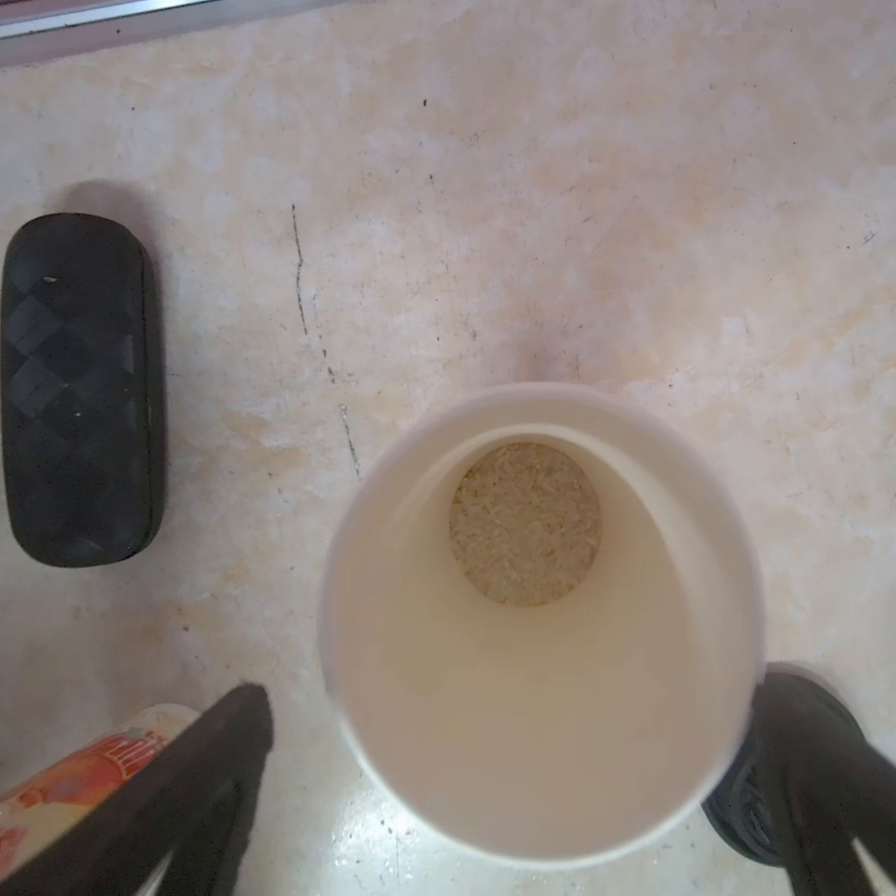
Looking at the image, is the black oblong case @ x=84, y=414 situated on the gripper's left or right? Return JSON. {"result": "left"}
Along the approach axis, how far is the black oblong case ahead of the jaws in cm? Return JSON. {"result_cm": 15.7}
